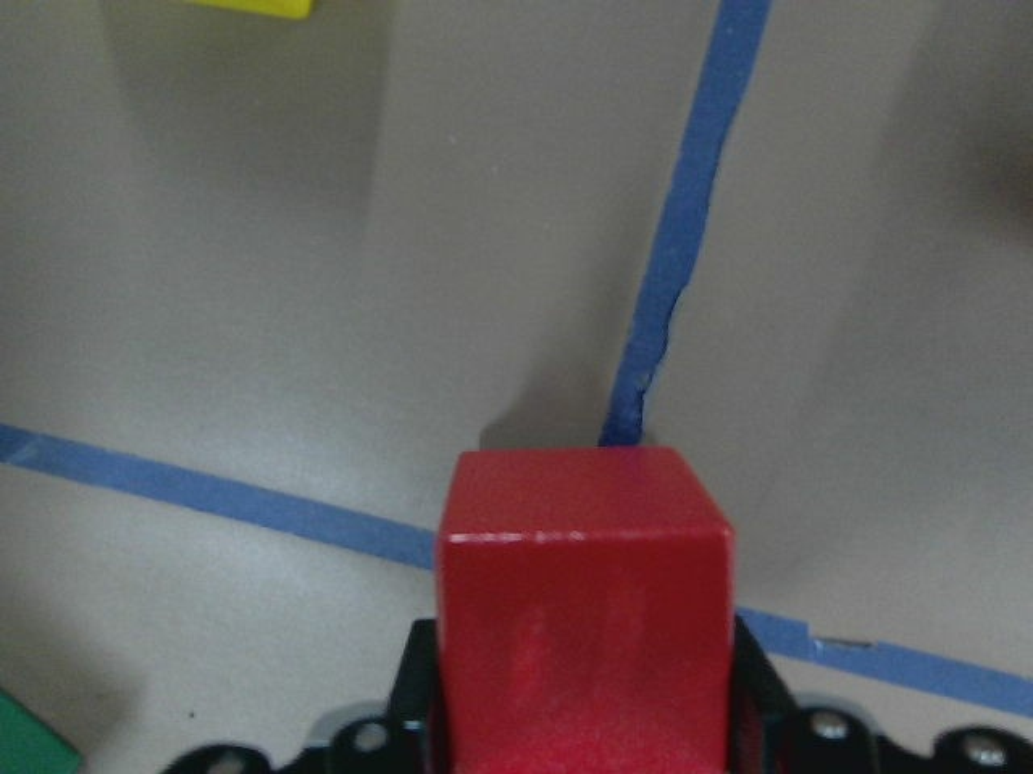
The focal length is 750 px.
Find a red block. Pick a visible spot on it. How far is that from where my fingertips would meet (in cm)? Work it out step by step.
Where the fingertips would meet: pixel (575, 657), depth ≈ 16.0 cm
Red block: pixel (586, 557), depth ≈ 12.5 cm
Ahead = object depth − fingertip depth = 12.5 − 16.0 = -3.5 cm
Right of the fingertips ≈ -0.1 cm
Down from the fingertips ≈ -2.9 cm
Total distance = √(ahead² + right² + down²) = √((-3.5)² + (-0.1)² + (-2.9)²) = 4.5 cm
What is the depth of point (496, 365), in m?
0.170
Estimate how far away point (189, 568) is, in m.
0.186
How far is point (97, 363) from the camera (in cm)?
17.7
